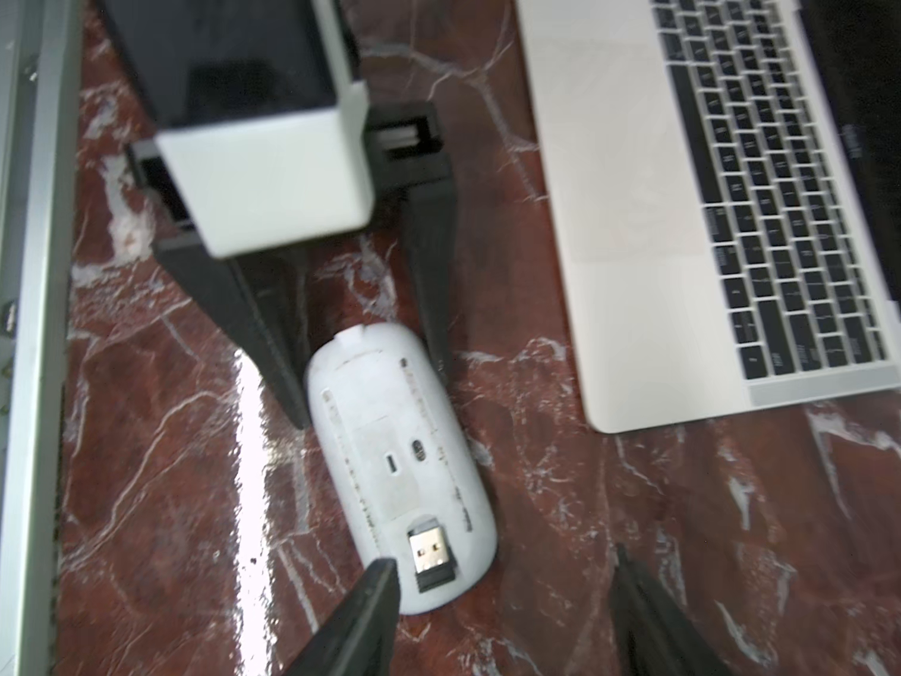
Query: If the next step is grabbing the white mouse, which way, left or right in the camera image, should the gripper head?
Result: Left.
Query: Is it false that the white mouse is closer to the camera than the laptop?
Result: No.
Query: One statement says the laptop is right of the image centre; another says it is left. Which should be rejected, the first or the second?
Result: The second.
Query: If paint floods the photo upward from the bottom, does the white mouse stay clear of it longer than the laptop?
Result: No.
Query: Taking horizontal pixel position as a number rising toward the right, does the white mouse score higher than the laptop?
Result: No.
Query: Trimming the picture strip by strip from its bottom, does the white mouse survive longer than the laptop?
Result: No.
